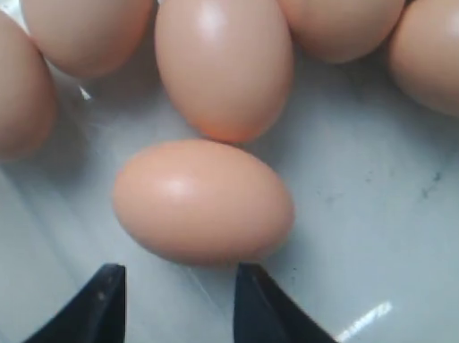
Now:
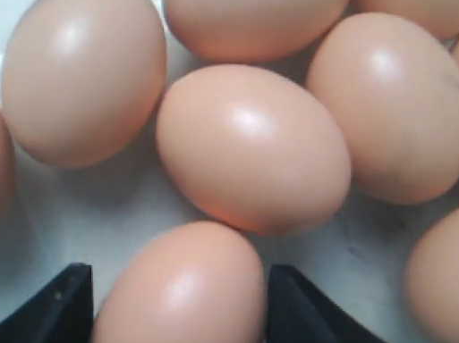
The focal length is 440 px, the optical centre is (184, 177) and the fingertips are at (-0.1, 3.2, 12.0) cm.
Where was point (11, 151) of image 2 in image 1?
[43, 67]
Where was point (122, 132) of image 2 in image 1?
[124, 41]
